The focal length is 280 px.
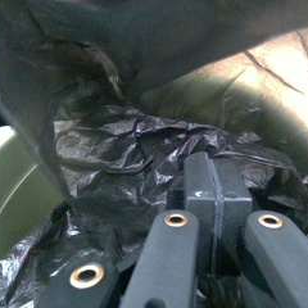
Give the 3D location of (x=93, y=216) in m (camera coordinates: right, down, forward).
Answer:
(-0.032, 0.034, 0.154)

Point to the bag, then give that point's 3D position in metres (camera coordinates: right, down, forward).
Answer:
(118, 148), at (-0.018, -0.003, 0.150)

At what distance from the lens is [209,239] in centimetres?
8.0

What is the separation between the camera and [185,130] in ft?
0.499

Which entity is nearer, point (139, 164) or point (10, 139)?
point (139, 164)

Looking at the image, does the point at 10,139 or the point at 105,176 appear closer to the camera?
the point at 105,176

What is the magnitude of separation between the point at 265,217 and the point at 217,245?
0.018m

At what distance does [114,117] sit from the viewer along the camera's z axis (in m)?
0.162

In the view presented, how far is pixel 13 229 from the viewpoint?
0.204 meters

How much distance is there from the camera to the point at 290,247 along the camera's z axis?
0.059m

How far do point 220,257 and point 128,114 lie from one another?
0.103m

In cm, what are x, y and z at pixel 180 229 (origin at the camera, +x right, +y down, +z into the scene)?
(0.6, 1.8, 6.7)

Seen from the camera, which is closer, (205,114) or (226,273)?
(226,273)

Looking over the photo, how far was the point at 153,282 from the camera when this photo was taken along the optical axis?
0.170ft

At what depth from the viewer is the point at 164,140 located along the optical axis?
0.150 metres

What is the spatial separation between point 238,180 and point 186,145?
6.2 cm

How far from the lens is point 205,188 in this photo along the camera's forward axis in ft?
0.272

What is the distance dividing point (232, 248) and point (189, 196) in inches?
0.80
